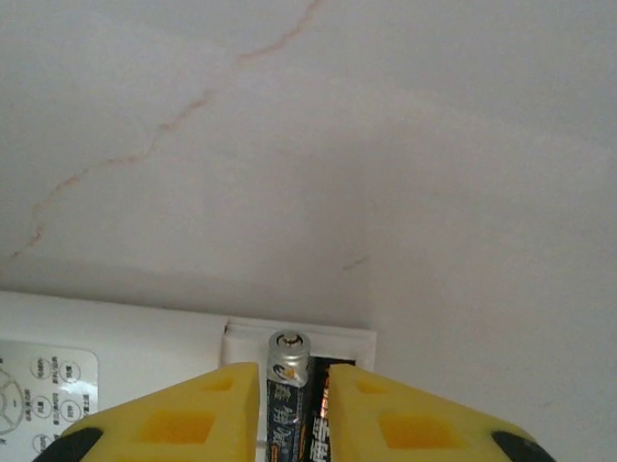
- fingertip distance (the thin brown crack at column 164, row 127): 0.075 meters
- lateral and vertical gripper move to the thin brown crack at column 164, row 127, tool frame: 0.036 meters left; 0.044 meters up
